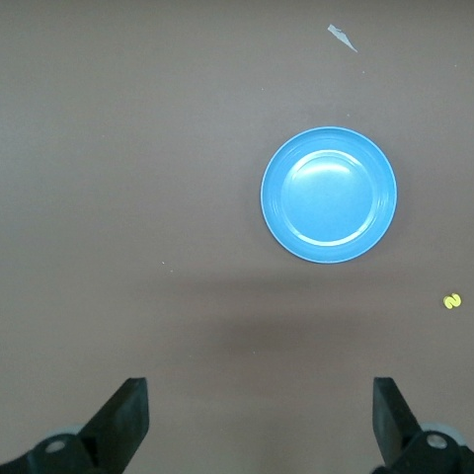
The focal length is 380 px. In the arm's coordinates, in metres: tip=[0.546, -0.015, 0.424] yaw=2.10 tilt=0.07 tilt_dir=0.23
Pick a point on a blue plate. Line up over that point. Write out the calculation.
Blue plate: at (329, 183)
Spot straight below the gripper: (284, 240)
Error right in the picture ≈ 0.068 m
Error up in the picture ≈ 0.082 m
Picture right, in the arm's axes = (cos(yaw), sin(yaw)) = (cos(2.10), sin(2.10)) = (-0.505, 0.863)
Picture up, in the arm's axes = (-sin(yaw), cos(yaw)) = (-0.863, -0.505)
Move = error right × picture right + error up × picture up = 0.068 × (-0.505, 0.863) + 0.082 × (-0.863, -0.505) = (-0.105, 0.017) m
New position = tip + move = (0.546, -0.015) + (-0.105, 0.017) = (0.441, 0.002) m
Distance to move = √((-0.105)² + 0.017²) = 0.106 m
Lined up before moving (within 0.02 m)? 0.106 ≥ 0.02, so no
